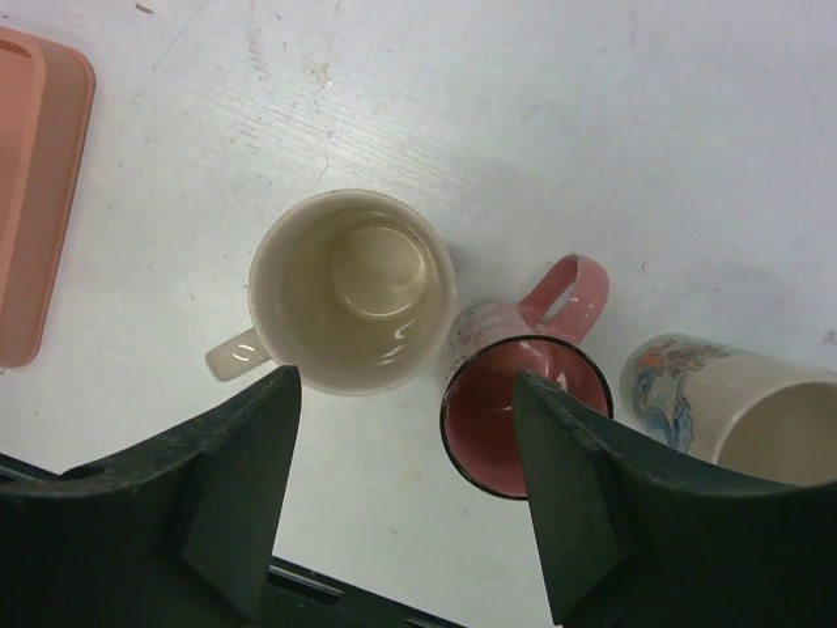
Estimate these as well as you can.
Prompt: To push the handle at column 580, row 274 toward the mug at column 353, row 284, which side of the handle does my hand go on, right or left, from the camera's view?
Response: right

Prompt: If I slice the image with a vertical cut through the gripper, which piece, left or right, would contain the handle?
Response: right

